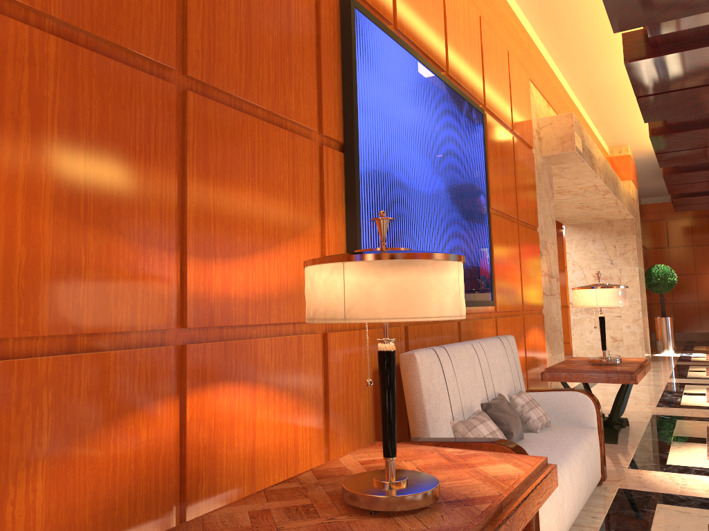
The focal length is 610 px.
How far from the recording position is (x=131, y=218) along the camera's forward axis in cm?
171

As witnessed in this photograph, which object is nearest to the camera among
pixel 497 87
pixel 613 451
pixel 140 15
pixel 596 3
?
pixel 140 15

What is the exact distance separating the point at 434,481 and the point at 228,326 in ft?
2.73

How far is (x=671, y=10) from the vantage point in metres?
4.55

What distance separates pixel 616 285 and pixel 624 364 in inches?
27.9

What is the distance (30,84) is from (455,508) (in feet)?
4.96

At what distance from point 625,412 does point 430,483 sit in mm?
5472

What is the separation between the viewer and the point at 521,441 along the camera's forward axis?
3.31 metres

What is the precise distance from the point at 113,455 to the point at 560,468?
83.7 inches

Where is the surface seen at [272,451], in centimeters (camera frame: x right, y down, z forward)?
(-29, 74, 217)

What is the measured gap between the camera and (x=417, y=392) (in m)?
2.72

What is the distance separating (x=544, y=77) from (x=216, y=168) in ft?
19.3

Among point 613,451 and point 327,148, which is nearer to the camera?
point 327,148

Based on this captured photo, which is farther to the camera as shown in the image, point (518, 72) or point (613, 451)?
point (518, 72)

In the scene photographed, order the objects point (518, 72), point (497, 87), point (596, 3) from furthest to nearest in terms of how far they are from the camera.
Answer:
point (596, 3) → point (518, 72) → point (497, 87)

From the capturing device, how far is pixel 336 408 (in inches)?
101

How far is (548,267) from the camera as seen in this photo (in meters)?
6.52

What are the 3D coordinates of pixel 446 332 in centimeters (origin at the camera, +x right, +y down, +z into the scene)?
(56, 55, 371)

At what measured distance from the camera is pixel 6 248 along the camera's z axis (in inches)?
55.0

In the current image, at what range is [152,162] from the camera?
1.80 meters

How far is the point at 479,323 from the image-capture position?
14.0 feet

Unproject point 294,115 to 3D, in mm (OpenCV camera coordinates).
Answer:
(-240, -506, 2462)

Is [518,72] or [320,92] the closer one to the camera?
[320,92]
